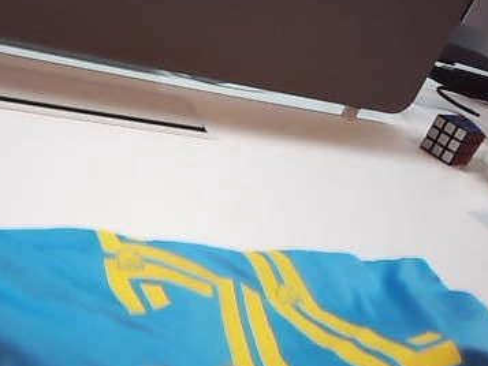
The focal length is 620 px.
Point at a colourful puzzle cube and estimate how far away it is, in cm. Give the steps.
Location: (455, 138)
Endpoints: (432, 127), (474, 151)
Size in the image = √((474 − 432)² + (151 − 127)²) = 48 px
Real size ≈ 7.2 cm
Distance from the camera = focal length × real size / size in the image = 620 × 7.2 / 48 = 93.0 cm
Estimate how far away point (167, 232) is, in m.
0.538
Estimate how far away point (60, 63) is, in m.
0.797
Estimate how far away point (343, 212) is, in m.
0.689
